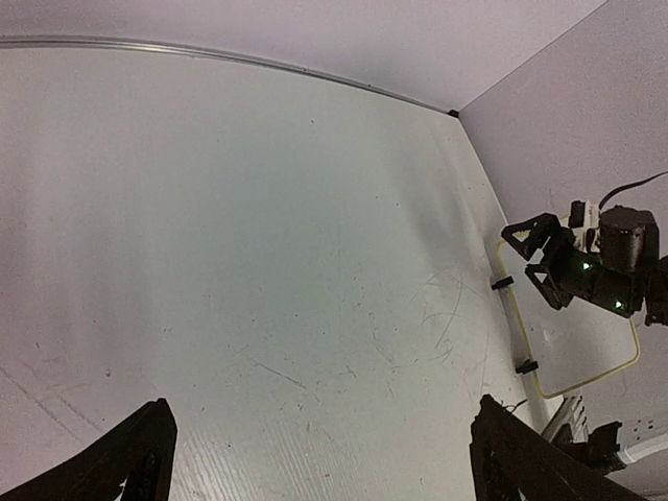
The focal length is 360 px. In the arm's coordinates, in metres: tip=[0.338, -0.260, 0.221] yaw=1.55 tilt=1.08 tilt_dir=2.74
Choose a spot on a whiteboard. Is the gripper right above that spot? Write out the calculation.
Whiteboard: at (244, 244)
Spot straight below the gripper: (173, 414)
Error right in the picture ≈ 0.045 m
Error up in the picture ≈ 0.170 m
Picture right, in the arm's axes = (cos(yaw), sin(yaw)) = (cos(1.55), sin(1.55)) = (0.021, 1.000)
Picture up, in the arm's axes = (-sin(yaw), cos(yaw)) = (-1.000, 0.021)
Move = error right * picture right + error up * picture up = 0.045 * (0.021, 1.000) + 0.170 * (-1.000, 0.021) = (-0.169, 0.049) m
Goal = tip + move = (0.338, -0.260) + (-0.169, 0.049) = (0.169, -0.211) m
Length of the move = sqrt((-0.169)^2 + 0.049^2) = 0.176 m
Lined up (within 0.02 m)? 0.176 >= 0.02, so no
